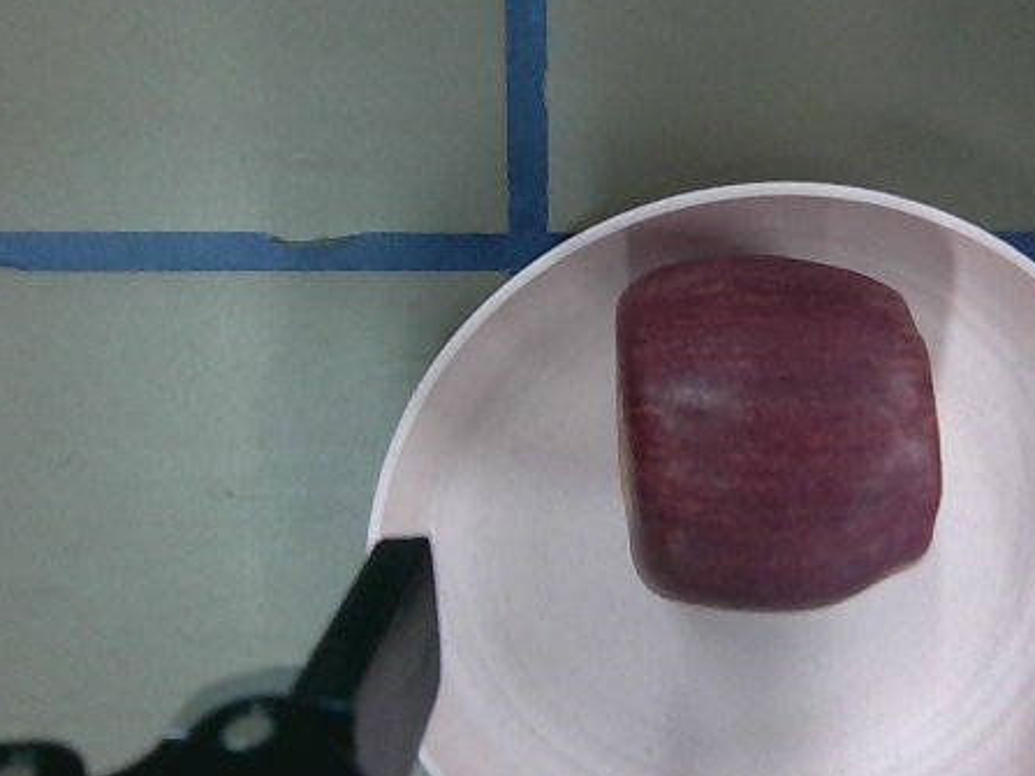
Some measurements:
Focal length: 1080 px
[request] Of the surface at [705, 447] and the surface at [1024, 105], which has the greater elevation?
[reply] The surface at [705, 447].
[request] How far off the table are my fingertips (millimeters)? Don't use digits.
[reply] One hundred twelve millimetres.
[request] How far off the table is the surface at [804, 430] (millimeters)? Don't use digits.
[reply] Sixty-six millimetres.
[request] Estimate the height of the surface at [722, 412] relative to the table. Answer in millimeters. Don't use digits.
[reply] Sixty-five millimetres.
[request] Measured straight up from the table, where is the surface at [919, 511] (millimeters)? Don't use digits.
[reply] Sixty-four millimetres.
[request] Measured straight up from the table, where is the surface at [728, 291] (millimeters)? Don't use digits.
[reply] Forty-five millimetres.
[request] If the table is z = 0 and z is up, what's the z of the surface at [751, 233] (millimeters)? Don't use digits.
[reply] Sixteen millimetres.
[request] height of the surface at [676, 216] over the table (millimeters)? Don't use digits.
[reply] Twenty millimetres.
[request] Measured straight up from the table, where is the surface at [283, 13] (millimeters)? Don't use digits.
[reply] Zero millimetres.
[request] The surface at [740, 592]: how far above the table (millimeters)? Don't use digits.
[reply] Sixty-four millimetres.
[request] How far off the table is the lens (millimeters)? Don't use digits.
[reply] Two hundred fifty-five millimetres.
